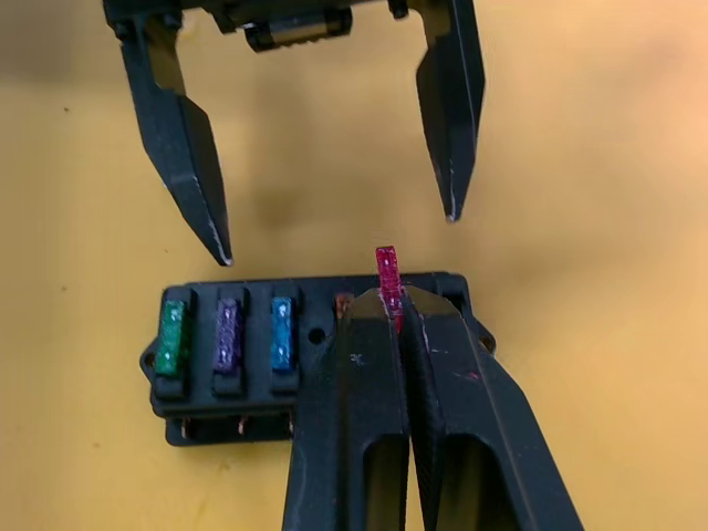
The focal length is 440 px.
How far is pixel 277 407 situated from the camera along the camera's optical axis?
0.120 meters

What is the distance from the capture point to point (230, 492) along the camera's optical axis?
0.422 feet

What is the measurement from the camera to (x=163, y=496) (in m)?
0.126

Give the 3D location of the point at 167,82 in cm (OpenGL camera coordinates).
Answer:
(-5.6, 5.4, -12.8)

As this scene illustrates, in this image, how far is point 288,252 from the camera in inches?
6.29

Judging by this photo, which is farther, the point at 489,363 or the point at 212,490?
the point at 212,490

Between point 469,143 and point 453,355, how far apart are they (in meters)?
0.083

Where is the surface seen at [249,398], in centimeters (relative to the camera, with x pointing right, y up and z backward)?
(-2.8, -3.7, -11.9)

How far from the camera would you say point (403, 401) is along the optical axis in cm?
6.0

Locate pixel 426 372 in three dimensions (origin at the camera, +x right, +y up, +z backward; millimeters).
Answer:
(11, -16, -65)

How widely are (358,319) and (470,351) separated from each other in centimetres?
2.0

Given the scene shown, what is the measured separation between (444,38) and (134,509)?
165mm

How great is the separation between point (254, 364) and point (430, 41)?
10.9 cm

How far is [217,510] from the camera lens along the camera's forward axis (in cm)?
12.6

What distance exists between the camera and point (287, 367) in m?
0.118

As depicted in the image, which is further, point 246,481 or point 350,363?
point 246,481

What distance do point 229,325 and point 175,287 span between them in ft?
0.071

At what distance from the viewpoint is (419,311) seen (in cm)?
7.8

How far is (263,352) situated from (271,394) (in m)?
0.012

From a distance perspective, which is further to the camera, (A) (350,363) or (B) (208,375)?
(B) (208,375)

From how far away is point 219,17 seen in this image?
133mm
